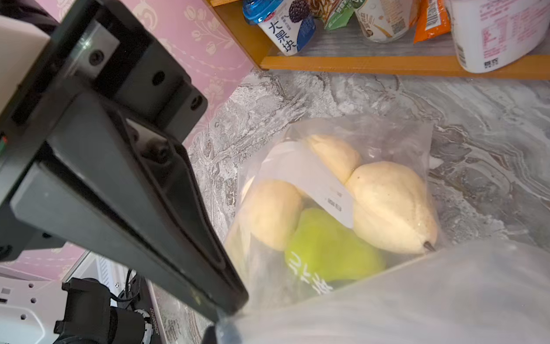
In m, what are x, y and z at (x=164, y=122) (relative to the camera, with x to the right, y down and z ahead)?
(-0.053, -0.022, 0.132)

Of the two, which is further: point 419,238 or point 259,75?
point 259,75

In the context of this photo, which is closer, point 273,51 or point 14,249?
point 14,249

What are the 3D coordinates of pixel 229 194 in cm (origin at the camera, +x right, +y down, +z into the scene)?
(-7.6, 3.4, 47.4)

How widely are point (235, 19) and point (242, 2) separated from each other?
0.081 feet

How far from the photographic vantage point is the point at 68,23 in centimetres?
9.0

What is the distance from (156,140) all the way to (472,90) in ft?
1.15

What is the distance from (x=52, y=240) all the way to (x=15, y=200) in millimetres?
30

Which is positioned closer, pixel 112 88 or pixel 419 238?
pixel 112 88

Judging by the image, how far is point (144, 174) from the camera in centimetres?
9.2

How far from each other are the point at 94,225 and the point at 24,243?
4.2 cm

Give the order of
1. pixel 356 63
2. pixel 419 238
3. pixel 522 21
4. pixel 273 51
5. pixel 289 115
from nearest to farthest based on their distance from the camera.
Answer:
1. pixel 419 238
2. pixel 522 21
3. pixel 356 63
4. pixel 289 115
5. pixel 273 51

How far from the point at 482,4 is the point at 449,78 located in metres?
0.11

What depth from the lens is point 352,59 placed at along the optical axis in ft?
1.42

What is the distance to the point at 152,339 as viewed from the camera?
0.41 meters

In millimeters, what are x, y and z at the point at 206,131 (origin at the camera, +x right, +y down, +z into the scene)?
(-142, -77, 585)

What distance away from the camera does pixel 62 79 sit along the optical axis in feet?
0.30

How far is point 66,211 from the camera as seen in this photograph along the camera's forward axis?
8.3cm

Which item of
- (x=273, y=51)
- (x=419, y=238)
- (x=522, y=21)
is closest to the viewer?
(x=419, y=238)

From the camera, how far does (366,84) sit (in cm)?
43.0

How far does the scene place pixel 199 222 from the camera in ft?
0.38

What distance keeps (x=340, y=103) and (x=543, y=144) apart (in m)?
0.20

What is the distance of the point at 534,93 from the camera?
12.78 inches
